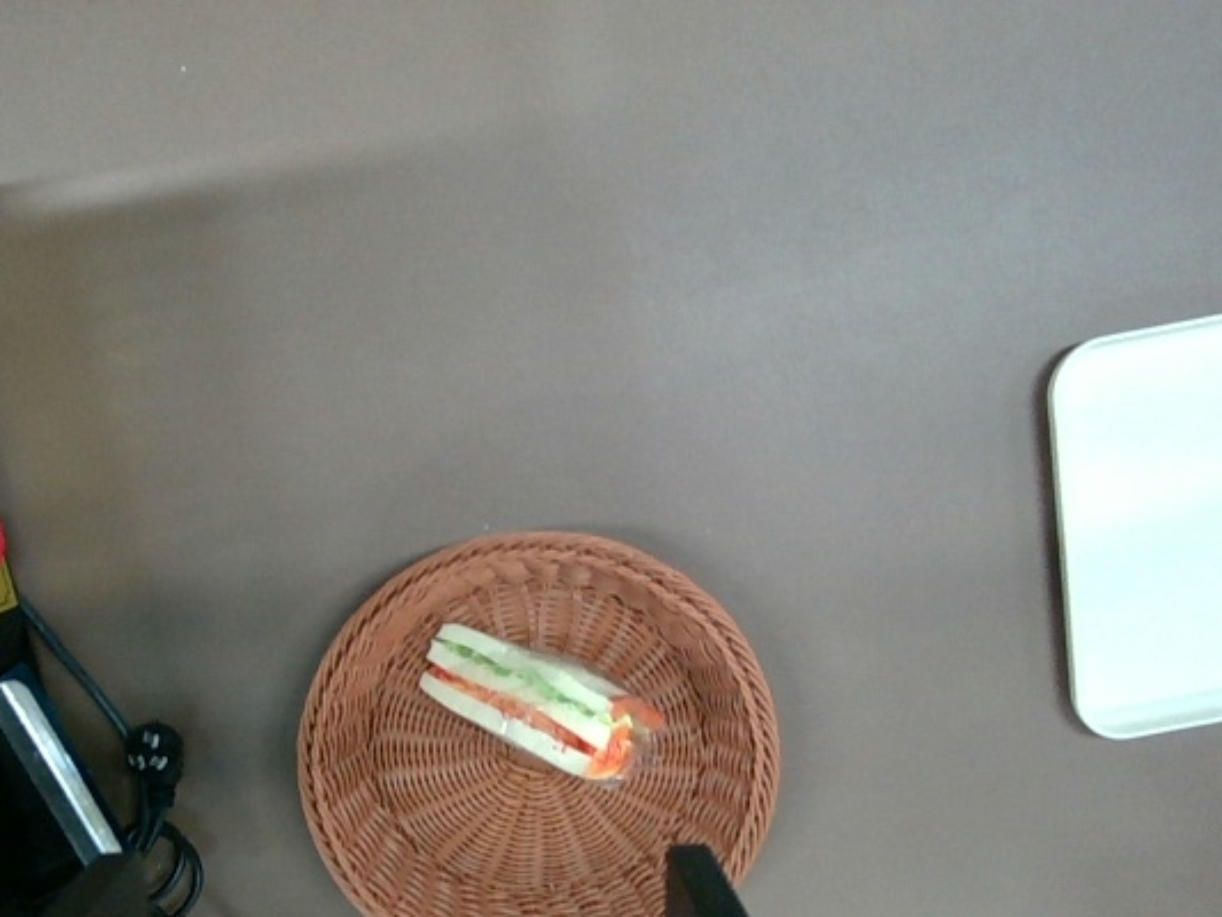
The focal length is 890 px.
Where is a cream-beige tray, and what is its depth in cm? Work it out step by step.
Location: (1156, 528)
Edge pixels: (1147, 328), (1147, 737)
Apparent size = 737 - 328 = 409 px
True size ≈ 27.1 cm
Depth = focal length · true size / apparent size = 890 · 27.1 / 409 = 59.0 cm
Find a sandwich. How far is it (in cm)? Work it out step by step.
Location: (537, 698)
Edge pixels: (512, 743), (558, 658)
Apparent size = √((558 - 512)² + (743 - 658)²) = 97 px
True size ≈ 5.4 cm
Depth = focal length · true size / apparent size = 890 · 5.4 / 97 = 49.5 cm
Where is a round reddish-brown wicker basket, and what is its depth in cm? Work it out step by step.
Location: (386, 805)
Edge pixels: (360, 912), (712, 597)
Apparent size = √((712 - 360)² + (912 - 597)²) = 472 px
True size ≈ 29.3 cm
Depth = focal length · true size / apparent size = 890 · 29.3 / 472 = 55.2 cm
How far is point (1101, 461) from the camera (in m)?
0.569
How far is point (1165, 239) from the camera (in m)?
0.549
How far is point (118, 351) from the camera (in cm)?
55.3
